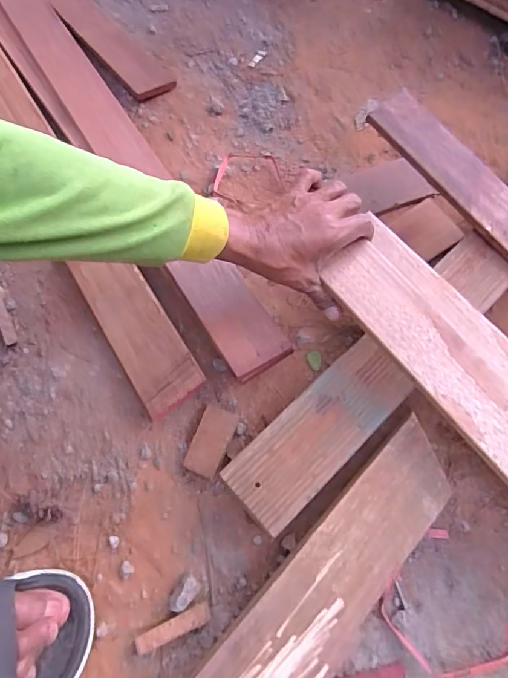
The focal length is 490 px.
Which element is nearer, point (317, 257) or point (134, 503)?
point (317, 257)

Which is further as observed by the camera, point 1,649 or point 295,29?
point 295,29

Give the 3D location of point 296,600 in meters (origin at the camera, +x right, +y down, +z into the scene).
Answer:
(0.032, 0.199, 0.405)

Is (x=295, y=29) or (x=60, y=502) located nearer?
(x=60, y=502)

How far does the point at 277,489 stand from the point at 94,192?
0.935 feet

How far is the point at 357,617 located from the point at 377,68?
0.705 metres

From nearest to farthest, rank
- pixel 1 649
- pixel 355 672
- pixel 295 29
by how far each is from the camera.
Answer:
pixel 1 649, pixel 355 672, pixel 295 29

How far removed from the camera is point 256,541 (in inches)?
18.34

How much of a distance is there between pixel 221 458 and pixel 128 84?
0.520 m

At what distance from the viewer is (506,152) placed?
65.7 centimetres

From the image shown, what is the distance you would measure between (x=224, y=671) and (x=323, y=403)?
0.707 ft

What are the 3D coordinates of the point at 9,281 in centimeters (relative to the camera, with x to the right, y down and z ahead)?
(-28.0, -6.7, 54.0)

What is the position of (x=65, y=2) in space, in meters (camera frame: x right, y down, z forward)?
(-0.300, -0.534, 0.699)

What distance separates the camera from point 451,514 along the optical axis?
478mm

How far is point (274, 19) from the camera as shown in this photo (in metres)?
0.761

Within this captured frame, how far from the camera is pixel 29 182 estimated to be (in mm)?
279

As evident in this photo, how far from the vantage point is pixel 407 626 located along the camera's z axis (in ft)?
1.453

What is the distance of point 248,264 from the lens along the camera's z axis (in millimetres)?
416

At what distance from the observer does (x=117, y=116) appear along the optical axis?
59.8 cm

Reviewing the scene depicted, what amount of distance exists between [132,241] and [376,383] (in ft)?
0.881

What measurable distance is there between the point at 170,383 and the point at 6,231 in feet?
0.779

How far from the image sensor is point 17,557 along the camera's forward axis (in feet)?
1.474

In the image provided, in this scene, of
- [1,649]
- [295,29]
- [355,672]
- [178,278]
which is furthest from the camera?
[295,29]
